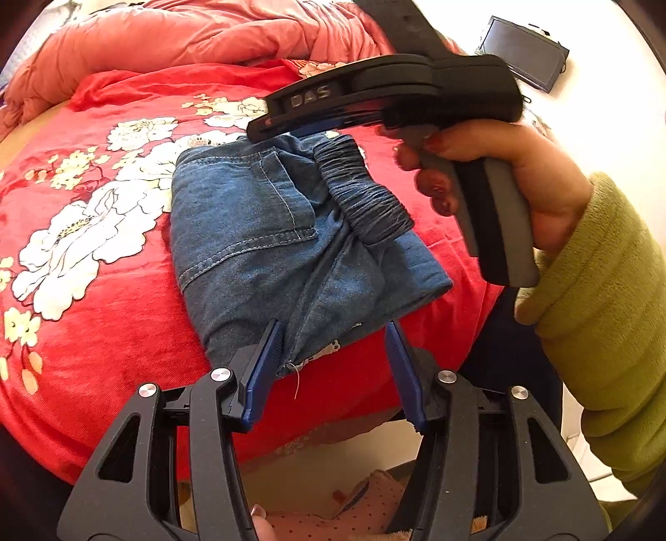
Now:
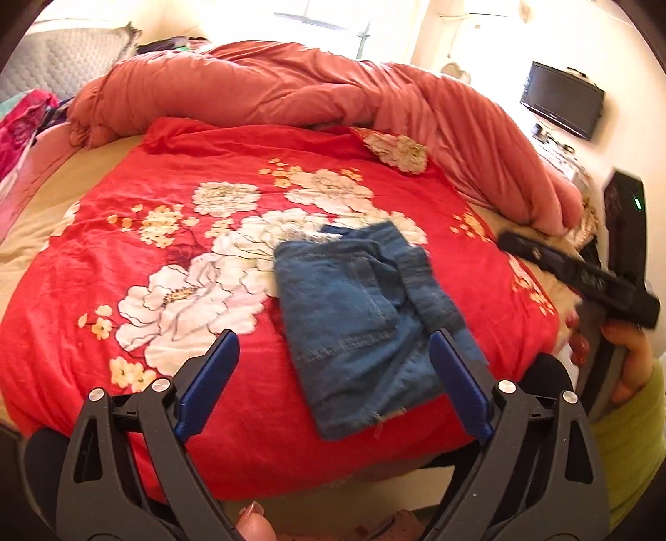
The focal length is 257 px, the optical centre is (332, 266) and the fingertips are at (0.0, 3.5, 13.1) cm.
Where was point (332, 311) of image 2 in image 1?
[225, 211]
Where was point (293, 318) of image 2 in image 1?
[177, 227]
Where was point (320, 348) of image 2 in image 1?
[204, 258]
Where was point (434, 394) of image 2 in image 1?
[375, 323]
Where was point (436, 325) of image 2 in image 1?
[367, 224]
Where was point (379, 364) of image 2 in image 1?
[288, 280]
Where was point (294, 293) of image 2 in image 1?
[183, 197]
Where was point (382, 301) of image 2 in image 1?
[292, 195]
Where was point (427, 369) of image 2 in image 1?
[358, 288]
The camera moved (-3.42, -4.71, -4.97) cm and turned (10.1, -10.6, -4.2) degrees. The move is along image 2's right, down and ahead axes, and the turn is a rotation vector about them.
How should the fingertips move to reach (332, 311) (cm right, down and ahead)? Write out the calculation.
In image 1: (225, 211)
Lens distortion: too large to triangulate
Depth ≈ 20.2 cm
Right of the camera = (x - centre x) × depth / focal length = (332 - 332) × 20.2 / 257 = 0.0 cm
Down from the camera = (y - centre y) × depth / focal length = (311 - 266) × 20.2 / 257 = 3.5 cm
Offset = (right, down, depth) - fingertips = (0.0, 3.5, 20.2) - (0.0, 3.5, 13.1) = (0.0, 0.0, 7.1) cm
Is that point where the fingertips would close? no
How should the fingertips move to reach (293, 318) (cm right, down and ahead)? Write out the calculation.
In image 1: (177, 227)
Lens distortion: too large to triangulate
Depth ≈ 20.4 cm
Right of the camera ≈ -3.2 cm
Down from the camera ≈ 4.3 cm
Offset = (right, down, depth) - fingertips = (-3.2, 4.3, 20.4) - (0.0, 3.5, 13.1) = (-3.2, 0.8, 7.3) cm
Is that point where the fingertips would close? no
